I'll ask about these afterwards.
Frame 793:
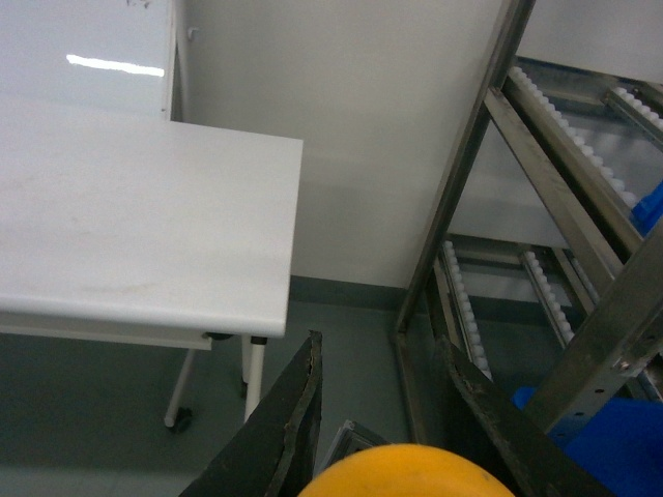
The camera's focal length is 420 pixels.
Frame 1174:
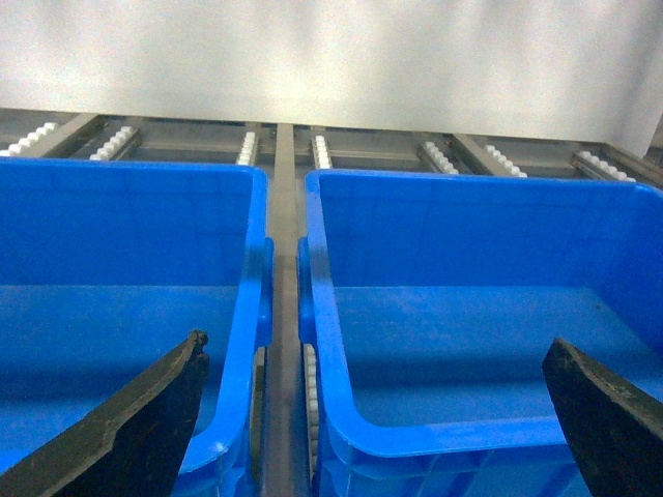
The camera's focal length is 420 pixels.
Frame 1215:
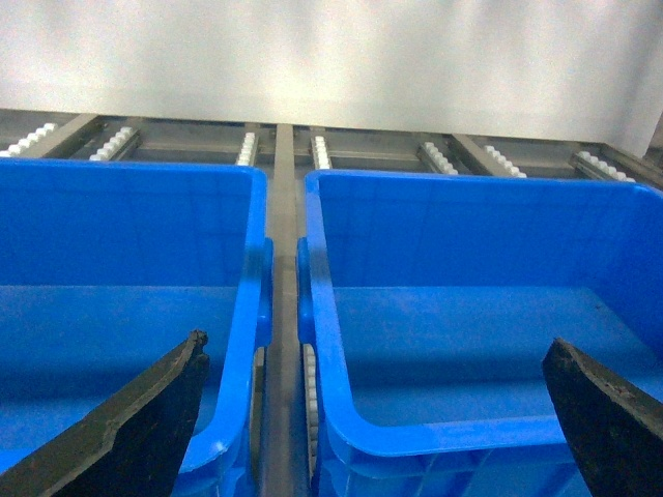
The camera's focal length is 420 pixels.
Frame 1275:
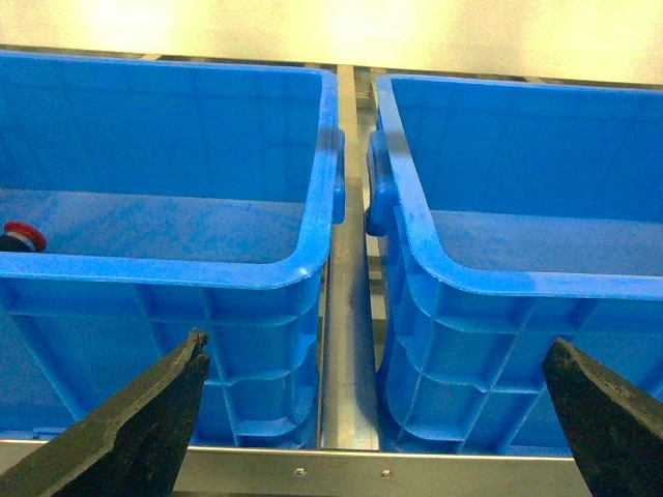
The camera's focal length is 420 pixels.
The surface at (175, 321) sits 18.5cm from the camera.
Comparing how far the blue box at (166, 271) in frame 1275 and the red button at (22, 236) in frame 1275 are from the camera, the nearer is the blue box.
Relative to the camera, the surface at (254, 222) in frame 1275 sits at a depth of 47.6cm.
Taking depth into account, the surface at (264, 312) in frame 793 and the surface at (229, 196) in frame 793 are 22.4cm apart.
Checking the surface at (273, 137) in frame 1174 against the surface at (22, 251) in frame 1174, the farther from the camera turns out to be the surface at (273, 137) in frame 1174.
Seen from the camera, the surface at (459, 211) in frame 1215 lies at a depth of 49.5cm.
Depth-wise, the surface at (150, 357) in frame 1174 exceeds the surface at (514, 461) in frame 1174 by 21.4cm.
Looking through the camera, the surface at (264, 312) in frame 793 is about 42.6cm away.
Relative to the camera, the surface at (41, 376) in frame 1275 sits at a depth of 22.4cm.
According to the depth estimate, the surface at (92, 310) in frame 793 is 39.4cm from the camera.
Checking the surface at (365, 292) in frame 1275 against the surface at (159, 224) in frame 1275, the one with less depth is the surface at (365, 292) in frame 1275.
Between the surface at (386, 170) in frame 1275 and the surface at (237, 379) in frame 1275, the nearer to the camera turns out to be the surface at (237, 379) in frame 1275.
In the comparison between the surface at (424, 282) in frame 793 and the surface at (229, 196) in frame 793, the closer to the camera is the surface at (229, 196) in frame 793.
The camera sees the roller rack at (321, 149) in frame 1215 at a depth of 100.3cm.
